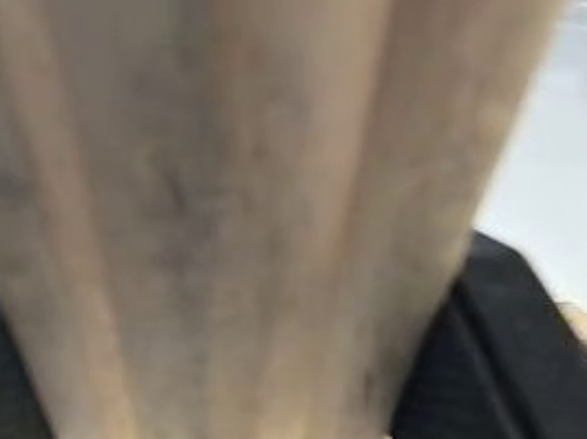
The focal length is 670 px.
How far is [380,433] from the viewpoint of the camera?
0.080 meters

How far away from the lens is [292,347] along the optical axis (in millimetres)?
65

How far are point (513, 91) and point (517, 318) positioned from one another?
21 mm

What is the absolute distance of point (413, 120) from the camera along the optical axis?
0.194 ft

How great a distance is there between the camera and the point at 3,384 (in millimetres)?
62

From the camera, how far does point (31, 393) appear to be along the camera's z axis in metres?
0.068

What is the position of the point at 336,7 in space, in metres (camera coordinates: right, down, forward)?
(0.003, -0.016, 0.052)

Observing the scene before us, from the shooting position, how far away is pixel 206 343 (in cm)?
6.2

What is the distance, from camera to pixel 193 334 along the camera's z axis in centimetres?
6.2

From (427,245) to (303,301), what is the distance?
0.040ft

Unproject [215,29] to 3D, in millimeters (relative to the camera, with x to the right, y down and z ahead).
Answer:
(-6, -15, 51)

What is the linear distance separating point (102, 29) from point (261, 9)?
0.012 meters

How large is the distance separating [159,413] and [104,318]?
14mm

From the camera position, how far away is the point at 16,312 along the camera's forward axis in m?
0.061

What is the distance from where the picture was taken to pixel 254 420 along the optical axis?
0.230 ft

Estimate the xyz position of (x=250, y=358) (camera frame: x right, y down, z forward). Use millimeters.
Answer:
(-4, 13, 64)
